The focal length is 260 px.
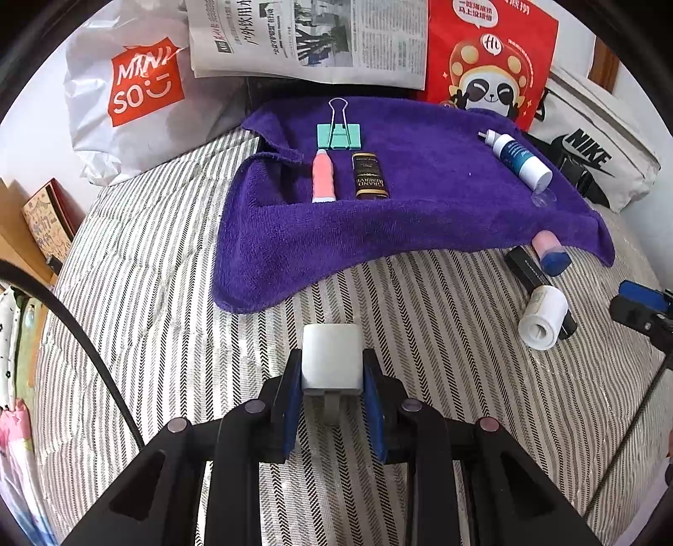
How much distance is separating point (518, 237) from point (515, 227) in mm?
16

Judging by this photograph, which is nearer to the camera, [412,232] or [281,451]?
[281,451]

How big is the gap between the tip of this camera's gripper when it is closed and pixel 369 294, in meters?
0.042

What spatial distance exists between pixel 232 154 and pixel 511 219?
267 mm

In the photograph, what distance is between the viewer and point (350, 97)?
236 mm

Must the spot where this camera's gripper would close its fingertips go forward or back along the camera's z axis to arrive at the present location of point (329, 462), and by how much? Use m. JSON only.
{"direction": "back", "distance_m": 0.030}

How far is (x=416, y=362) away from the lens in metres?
0.125

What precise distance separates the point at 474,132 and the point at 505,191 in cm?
12.8

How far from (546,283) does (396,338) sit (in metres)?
0.124

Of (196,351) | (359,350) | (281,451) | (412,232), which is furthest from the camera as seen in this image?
(412,232)

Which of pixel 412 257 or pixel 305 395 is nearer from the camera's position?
pixel 305 395

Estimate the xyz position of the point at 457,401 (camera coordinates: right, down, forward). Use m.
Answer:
(0.065, 0.057, 0.113)

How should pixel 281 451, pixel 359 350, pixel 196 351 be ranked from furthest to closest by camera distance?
pixel 196 351
pixel 359 350
pixel 281 451

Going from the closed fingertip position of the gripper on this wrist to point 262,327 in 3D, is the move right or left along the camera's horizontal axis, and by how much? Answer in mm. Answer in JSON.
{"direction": "left", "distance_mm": 37}

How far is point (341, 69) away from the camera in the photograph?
20.0 centimetres

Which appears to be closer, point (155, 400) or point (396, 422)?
point (396, 422)

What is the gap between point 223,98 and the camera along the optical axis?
8.60 inches

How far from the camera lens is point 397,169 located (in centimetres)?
20.4

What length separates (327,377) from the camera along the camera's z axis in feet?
0.331

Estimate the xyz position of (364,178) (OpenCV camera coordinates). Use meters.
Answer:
(0.025, -0.084, 0.180)

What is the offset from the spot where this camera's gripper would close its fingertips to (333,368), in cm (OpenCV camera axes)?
(0.1, -0.3, -2.8)

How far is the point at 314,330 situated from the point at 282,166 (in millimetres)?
125

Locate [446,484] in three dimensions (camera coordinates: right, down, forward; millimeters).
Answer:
(28, 47, 44)

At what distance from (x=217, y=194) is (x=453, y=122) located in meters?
0.295

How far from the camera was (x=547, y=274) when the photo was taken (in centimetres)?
15.4

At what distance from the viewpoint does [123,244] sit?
17.1cm

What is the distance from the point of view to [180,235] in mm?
172
